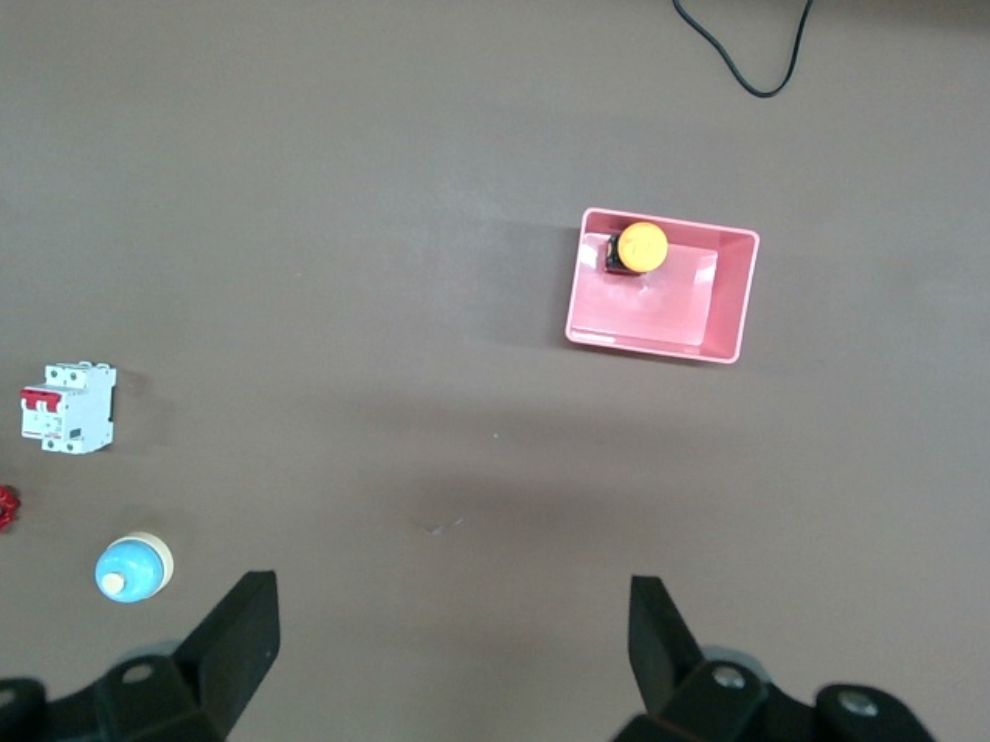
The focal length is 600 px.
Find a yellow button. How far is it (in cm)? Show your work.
Position in the image: (641, 240)
Endpoints: (617, 248), (667, 248)
Size in pixels = 667 − 617 = 50 px
Physical size ≈ 3.9 cm
Distance from the camera = focal length × physical size / size in pixels = 600 × 3.9 / 50 = 46.8 cm
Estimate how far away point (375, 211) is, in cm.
55.2
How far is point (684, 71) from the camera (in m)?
0.535
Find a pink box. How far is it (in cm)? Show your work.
Position in the image: (682, 309)
Endpoints: (575, 273), (747, 299)
Size in pixels = √((747 − 575)² + (299 − 273)²) = 174 px
Physical size ≈ 15.0 cm
Distance from the camera = focal length × physical size / size in pixels = 600 × 15.0 / 174 = 51.7 cm
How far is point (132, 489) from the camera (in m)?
0.582
